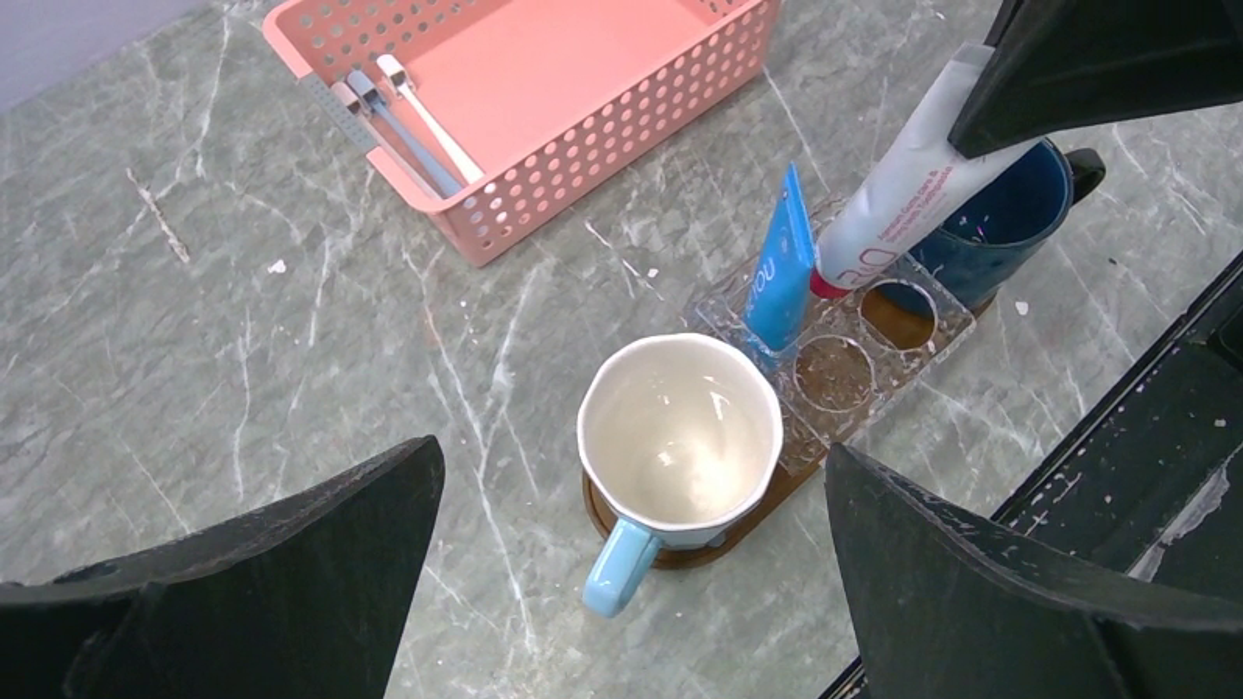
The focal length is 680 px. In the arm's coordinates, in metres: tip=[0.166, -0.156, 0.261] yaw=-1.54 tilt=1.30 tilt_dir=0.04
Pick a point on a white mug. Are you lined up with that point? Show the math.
White mug: at (681, 428)
Where the gripper would land, going straight down: (644, 549)
Gap right in the picture ≈ 0.015 m
Gap up in the picture ≈ 0.070 m
Picture right, in the arm's axes = (cos(yaw), sin(yaw)) = (cos(-1.54), sin(-1.54)) = (0.031, -1.000)
Picture up, in the arm's axes = (-sin(yaw), cos(yaw)) = (1.000, 0.031)
Move = gap right * picture right + gap up * picture up = 0.015 * (0.031, -1.000) + 0.070 * (1.000, 0.031) = (0.070, -0.013) m
Goal = tip + move = (0.166, -0.156) + (0.070, -0.013) = (0.236, -0.169) m
Length of the move = sqrt(0.070^2 + (-0.013)^2) = 0.071 m
Lined up (within 0.02 m)? 0.071 >= 0.02, so no
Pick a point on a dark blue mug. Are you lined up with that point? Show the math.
Dark blue mug: at (978, 252)
Where the gripper would land, going straight down: (644, 549)
Gap right in the picture ≈ 0.162 m
Gap up in the picture ≈ 0.149 m
Picture right, in the arm's axes = (cos(yaw), sin(yaw)) = (cos(-1.54), sin(-1.54)) = (0.031, -1.000)
Picture up, in the arm's axes = (-sin(yaw), cos(yaw)) = (1.000, 0.031)
Move = gap right * picture right + gap up * picture up = 0.162 * (0.031, -1.000) + 0.149 * (1.000, 0.031) = (0.154, -0.157) m
Goal = tip + move = (0.166, -0.156) + (0.154, -0.157) = (0.320, -0.313) m
Length of the move = sqrt(0.154^2 + (-0.157)^2) = 0.220 m
Lined up (within 0.02 m)? 0.220 >= 0.02, so no
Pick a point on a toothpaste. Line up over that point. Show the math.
Toothpaste: at (778, 296)
Where the gripper would land, going straight down: (644, 549)
Gap right in the picture ≈ 0.055 m
Gap up in the picture ≈ 0.106 m
Picture right, in the arm's axes = (cos(yaw), sin(yaw)) = (cos(-1.54), sin(-1.54)) = (0.031, -1.000)
Picture up, in the arm's axes = (-sin(yaw), cos(yaw)) = (1.000, 0.031)
Move = gap right * picture right + gap up * picture up = 0.055 * (0.031, -1.000) + 0.106 * (1.000, 0.031) = (0.108, -0.052) m
Goal = tip + move = (0.166, -0.156) + (0.108, -0.052) = (0.274, -0.208) m
Length of the move = sqrt(0.108^2 + (-0.052)^2) = 0.120 m
Lined up before the move (within 0.02 m)? 0.120 >= 0.02, so no
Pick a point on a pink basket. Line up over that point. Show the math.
Pink basket: at (561, 81)
Where the gripper would land, going straight down: (644, 549)
Gap right in the picture ≈ -0.076 m
Gap up in the picture ≈ 0.371 m
Picture right, in the arm's axes = (cos(yaw), sin(yaw)) = (cos(-1.54), sin(-1.54)) = (0.031, -1.000)
Picture up, in the arm's axes = (-sin(yaw), cos(yaw)) = (1.000, 0.031)
Move = gap right * picture right + gap up * picture up = -0.076 * (0.031, -1.000) + 0.371 * (1.000, 0.031) = (0.369, 0.088) m
Goal = tip + move = (0.166, -0.156) + (0.369, 0.088) = (0.535, -0.068) m
Length of the move = sqrt(0.369^2 + 0.088^2) = 0.379 m
Lined up before the move (within 0.02 m)? 0.379 >= 0.02, so no
